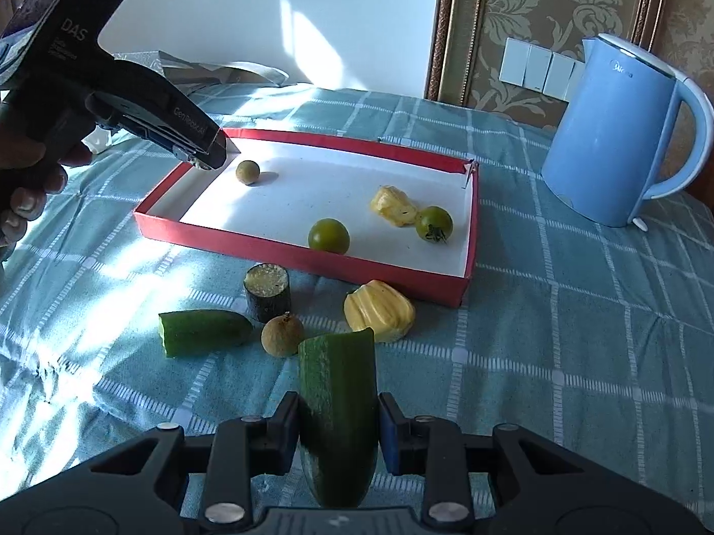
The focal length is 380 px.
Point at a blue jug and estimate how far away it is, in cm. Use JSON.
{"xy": [602, 162], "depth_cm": 35.0}
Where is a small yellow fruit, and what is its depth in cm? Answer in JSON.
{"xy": [376, 305], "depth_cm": 27.8}
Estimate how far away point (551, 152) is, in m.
0.424
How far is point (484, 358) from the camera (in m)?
0.278
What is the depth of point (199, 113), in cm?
18.0
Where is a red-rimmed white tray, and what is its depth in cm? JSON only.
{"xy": [314, 176], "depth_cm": 40.9}
